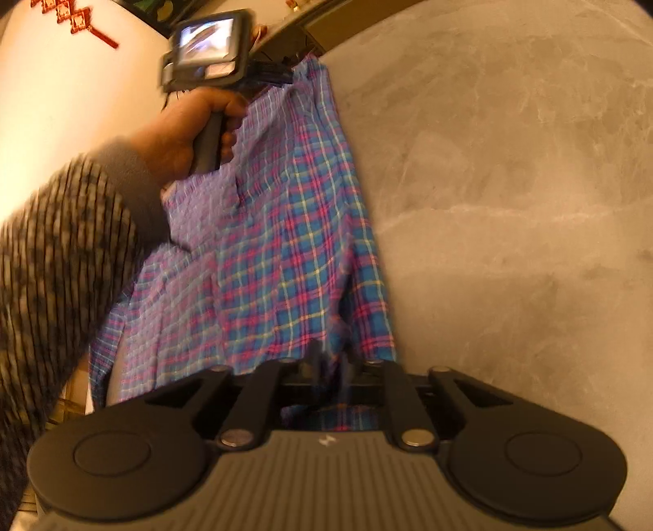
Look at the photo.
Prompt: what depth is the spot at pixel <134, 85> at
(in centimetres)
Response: Roughly 141.3 centimetres from the viewpoint.

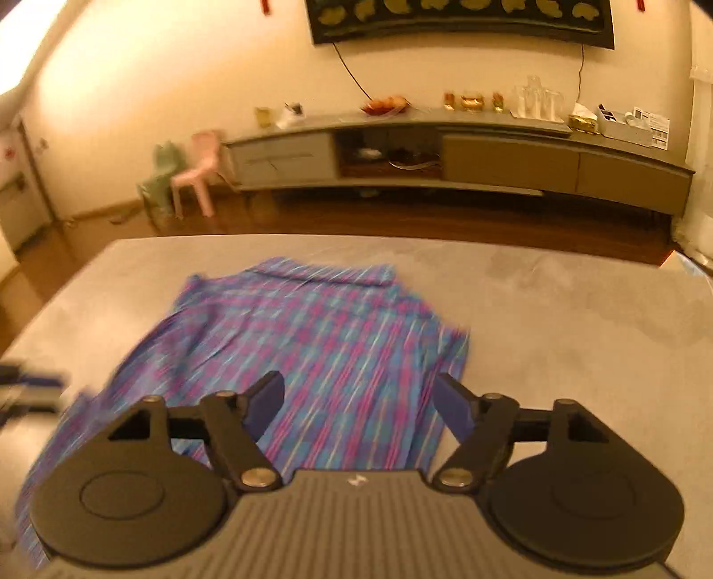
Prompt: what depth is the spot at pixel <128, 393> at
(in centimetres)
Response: Roughly 28.1 centimetres from the viewpoint.

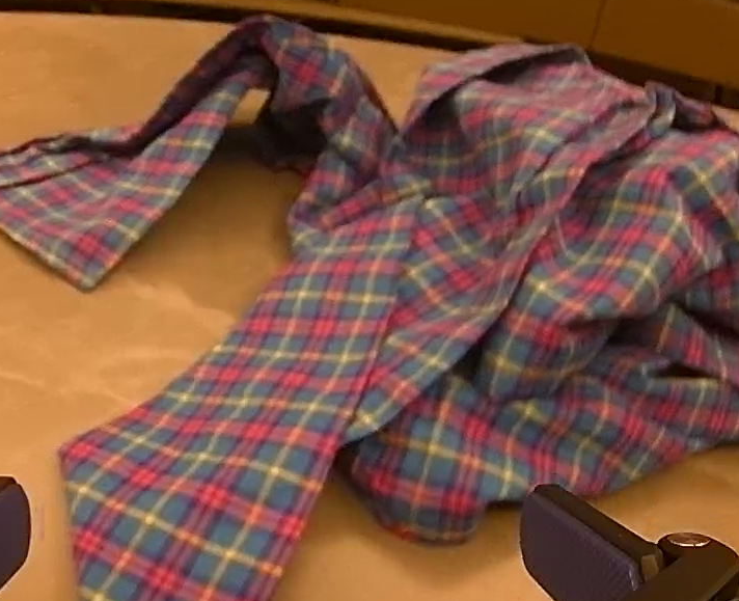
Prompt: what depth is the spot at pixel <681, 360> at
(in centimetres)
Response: Roughly 30.4 centimetres from the viewpoint.

